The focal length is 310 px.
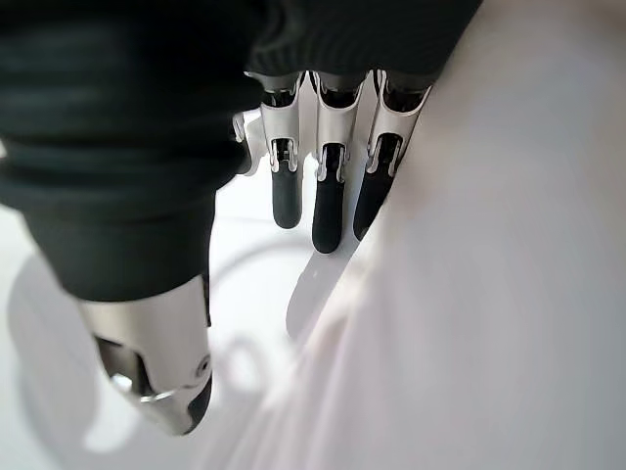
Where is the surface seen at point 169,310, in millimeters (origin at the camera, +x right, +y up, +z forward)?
(-27, -13, 64)

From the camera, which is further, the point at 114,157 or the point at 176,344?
the point at 176,344

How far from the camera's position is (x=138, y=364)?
0.066 metres

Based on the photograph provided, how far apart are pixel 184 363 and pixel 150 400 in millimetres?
11

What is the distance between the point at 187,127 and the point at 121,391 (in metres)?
0.059

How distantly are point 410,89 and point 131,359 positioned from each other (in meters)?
0.117

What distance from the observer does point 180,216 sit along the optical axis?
0.188ft

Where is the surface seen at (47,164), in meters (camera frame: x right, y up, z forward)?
(-0.037, 0.013, 0.046)

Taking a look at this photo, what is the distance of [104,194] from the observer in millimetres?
48

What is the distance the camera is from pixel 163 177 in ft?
0.164

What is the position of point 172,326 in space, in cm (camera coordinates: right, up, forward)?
(-2.7, -1.6, 6.6)

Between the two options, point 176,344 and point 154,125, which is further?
point 176,344

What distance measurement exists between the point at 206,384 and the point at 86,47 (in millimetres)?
75

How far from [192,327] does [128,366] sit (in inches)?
0.58

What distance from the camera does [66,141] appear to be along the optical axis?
45mm

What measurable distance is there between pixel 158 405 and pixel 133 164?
0.184 ft

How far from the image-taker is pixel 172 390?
0.238 ft

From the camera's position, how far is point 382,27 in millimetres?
61

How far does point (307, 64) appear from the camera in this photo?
0.217 ft

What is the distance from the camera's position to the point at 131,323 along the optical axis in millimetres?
62

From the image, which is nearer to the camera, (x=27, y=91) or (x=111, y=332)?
(x=27, y=91)
